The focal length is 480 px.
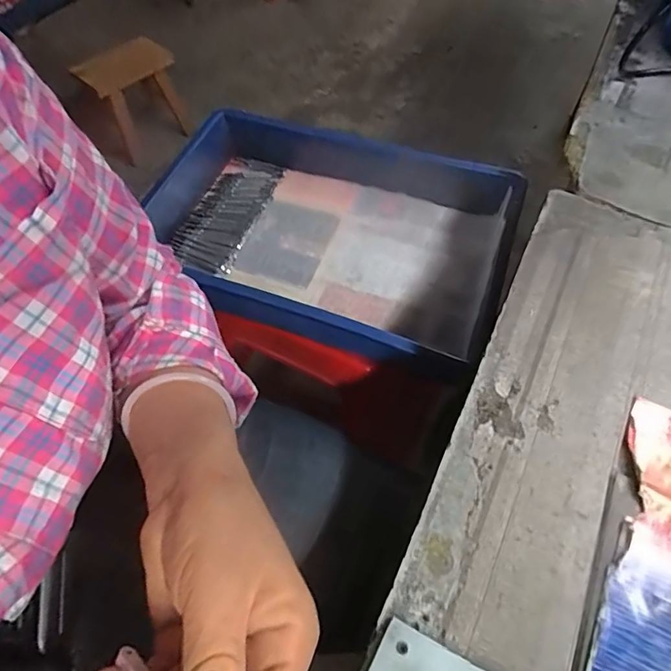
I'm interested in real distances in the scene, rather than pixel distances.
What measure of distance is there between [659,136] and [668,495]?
374 millimetres

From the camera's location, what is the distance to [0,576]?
0.201 meters

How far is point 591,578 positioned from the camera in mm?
287

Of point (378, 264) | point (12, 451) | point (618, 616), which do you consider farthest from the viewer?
point (378, 264)

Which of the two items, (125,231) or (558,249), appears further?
(558,249)

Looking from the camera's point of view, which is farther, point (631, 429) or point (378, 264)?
point (378, 264)

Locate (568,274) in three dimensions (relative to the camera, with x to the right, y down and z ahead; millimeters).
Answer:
(196, -52, 407)

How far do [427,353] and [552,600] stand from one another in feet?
0.801

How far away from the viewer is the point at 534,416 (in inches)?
13.30

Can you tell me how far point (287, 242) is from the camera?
63.0 cm

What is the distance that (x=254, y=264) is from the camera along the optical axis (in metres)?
0.619

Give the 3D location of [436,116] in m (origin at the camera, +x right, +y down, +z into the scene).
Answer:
(0.308, -0.664, 1.468)

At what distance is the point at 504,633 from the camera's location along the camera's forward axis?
0.894ft

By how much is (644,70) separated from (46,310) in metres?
0.660

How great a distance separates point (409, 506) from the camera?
548 millimetres

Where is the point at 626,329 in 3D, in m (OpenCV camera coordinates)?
(0.227, -0.005, 0.376)

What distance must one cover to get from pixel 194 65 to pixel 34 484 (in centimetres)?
191.4

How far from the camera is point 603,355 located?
1.196ft

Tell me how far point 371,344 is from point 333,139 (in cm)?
30.3

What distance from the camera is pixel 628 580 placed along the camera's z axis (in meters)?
0.285

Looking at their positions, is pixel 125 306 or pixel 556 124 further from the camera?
pixel 556 124

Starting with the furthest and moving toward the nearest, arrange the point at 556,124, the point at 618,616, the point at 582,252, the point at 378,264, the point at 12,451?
1. the point at 556,124
2. the point at 378,264
3. the point at 582,252
4. the point at 618,616
5. the point at 12,451

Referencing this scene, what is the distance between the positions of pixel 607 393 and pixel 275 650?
28.4cm
